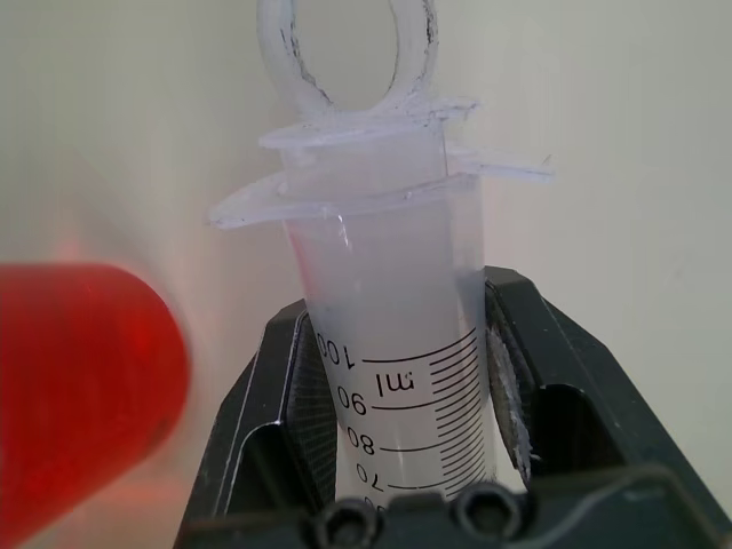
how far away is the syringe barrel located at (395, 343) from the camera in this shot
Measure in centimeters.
Approximately 7 cm.
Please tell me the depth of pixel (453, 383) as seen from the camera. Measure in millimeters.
About 77 mm.
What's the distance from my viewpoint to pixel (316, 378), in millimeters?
76 mm.
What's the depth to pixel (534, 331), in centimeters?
Roughly 7 cm.
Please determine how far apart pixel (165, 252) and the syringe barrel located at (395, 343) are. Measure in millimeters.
It comes to 98 mm.
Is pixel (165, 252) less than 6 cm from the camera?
No.
